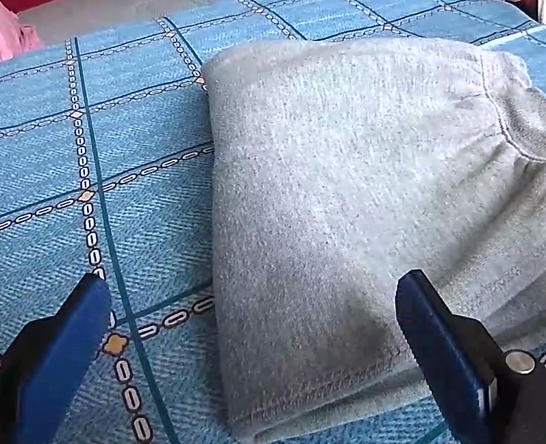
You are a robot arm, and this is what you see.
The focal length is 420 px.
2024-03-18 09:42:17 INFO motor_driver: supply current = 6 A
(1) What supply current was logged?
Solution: The logged supply current was 6 A.
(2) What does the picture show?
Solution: A folded grey garment lies on a blue patterned cloth, with two dark gripper fingers at the lower edges.
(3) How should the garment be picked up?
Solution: Pinch the folded fabric gently and lift it slowly so that it stays folded.
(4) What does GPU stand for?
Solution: Graphics processing unit
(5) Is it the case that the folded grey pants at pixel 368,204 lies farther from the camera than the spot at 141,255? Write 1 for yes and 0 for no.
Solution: 0
